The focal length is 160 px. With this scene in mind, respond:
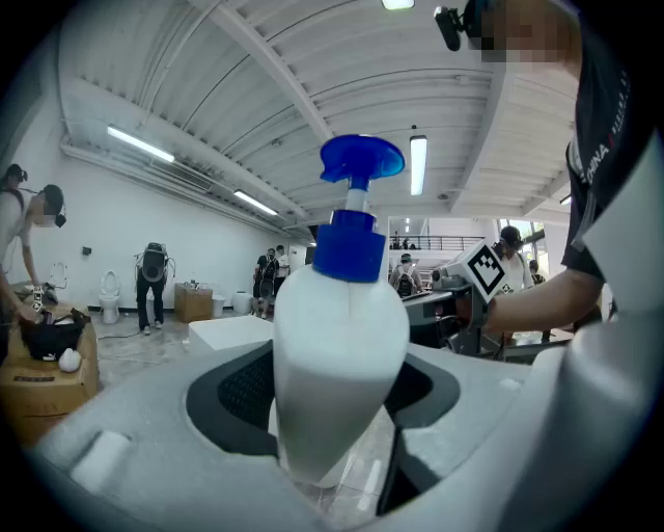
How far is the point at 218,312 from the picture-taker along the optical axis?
10.196ft

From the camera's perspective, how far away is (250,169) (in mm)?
2542

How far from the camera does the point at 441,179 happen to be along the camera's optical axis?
2.322m

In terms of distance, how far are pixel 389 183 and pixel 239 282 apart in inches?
181.94

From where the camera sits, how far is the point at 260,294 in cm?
341.1

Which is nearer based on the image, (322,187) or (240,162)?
(240,162)

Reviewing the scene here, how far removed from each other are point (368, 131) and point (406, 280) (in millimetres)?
2275

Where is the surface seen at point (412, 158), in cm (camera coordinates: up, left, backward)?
(133.7, -105.1, -163.7)

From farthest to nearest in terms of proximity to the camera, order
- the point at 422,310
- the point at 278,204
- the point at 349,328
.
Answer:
1. the point at 278,204
2. the point at 422,310
3. the point at 349,328

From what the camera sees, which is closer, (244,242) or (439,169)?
(439,169)

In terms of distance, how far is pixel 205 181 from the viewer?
2.490 meters

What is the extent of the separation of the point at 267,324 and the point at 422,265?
28.830ft

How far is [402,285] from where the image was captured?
245.2cm

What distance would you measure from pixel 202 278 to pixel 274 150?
3.366 metres

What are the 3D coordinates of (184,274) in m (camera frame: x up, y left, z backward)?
(-0.257, 3.351, -2.851)

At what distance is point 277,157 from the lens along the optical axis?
226.6 cm

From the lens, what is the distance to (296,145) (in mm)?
2027

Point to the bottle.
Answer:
[341, 353]
